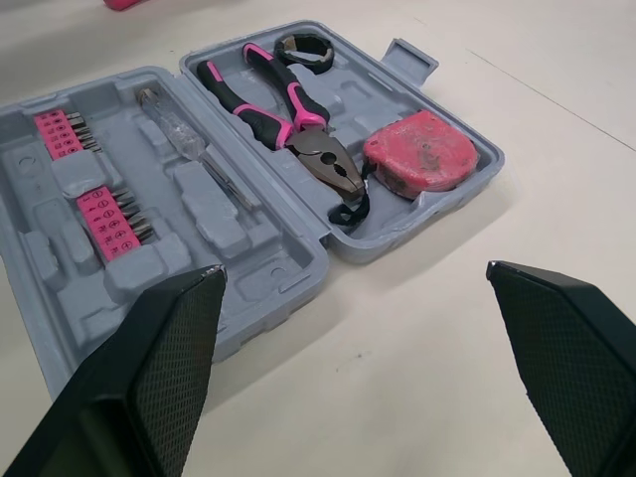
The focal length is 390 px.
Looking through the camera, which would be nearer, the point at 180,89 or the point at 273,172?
the point at 273,172

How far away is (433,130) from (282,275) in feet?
0.431

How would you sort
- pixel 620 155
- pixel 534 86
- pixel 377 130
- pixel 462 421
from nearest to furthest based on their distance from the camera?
pixel 462 421
pixel 377 130
pixel 620 155
pixel 534 86

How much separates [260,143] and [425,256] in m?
0.114

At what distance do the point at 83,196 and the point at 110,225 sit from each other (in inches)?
1.00

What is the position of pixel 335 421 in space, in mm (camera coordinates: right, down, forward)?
(7, 72, 155)

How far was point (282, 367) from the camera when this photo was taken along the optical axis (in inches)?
6.58

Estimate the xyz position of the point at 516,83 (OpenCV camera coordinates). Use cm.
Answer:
(16.0, -12.5, 31.5)

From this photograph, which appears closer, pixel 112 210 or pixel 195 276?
pixel 195 276

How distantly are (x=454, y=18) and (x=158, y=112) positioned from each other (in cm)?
30.2

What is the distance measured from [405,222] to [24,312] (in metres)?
0.174

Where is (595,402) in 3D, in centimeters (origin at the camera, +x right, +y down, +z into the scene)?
(4.6, 2.7, 6.4)

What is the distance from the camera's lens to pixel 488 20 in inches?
15.08

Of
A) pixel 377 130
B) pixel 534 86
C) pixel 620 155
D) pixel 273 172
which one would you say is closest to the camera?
pixel 273 172

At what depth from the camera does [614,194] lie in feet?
0.798

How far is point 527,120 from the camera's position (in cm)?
28.5

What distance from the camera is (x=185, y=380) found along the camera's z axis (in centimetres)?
7.2

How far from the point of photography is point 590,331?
0.212 ft

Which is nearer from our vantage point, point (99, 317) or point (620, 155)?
point (99, 317)

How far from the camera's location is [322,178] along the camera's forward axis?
220 mm

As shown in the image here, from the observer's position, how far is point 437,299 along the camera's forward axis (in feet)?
0.624

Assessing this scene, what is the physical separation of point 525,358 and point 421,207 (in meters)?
0.130

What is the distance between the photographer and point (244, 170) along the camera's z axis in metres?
0.214
